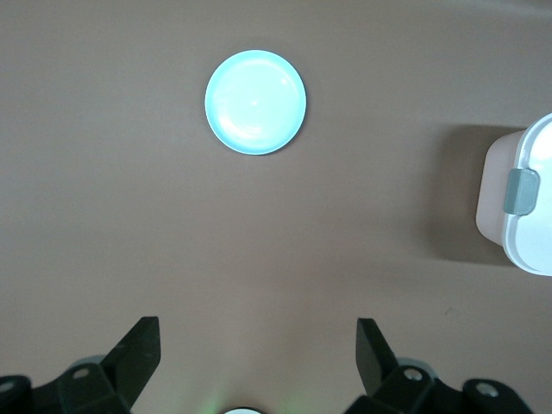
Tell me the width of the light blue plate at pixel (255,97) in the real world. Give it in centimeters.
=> Just about 18.3 centimeters.
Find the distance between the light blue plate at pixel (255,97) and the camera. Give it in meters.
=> That's 0.614 meters.
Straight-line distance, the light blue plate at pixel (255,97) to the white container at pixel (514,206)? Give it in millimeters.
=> roughly 452 millimeters
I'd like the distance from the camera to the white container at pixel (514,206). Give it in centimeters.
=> Roughly 47.1 centimeters.
